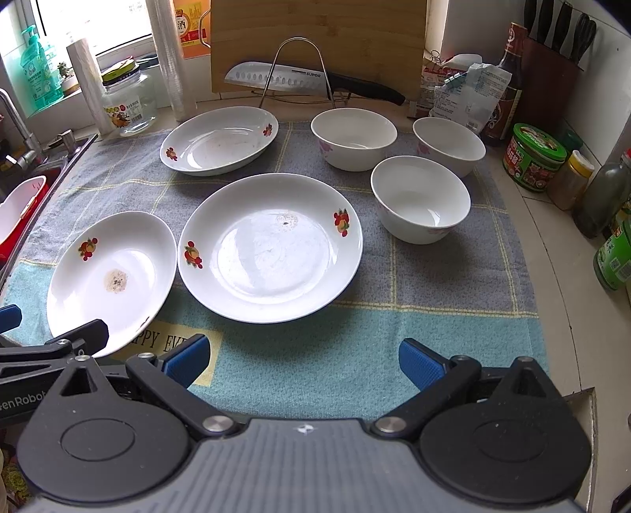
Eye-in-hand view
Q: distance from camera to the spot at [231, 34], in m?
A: 0.362 m
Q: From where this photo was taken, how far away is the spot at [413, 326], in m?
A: 0.259 m
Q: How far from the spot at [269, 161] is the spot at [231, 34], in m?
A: 0.254 m
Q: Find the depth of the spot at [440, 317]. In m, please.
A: 0.263 m
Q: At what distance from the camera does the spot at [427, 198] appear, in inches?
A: 12.7 in
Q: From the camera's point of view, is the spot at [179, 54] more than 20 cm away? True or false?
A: True
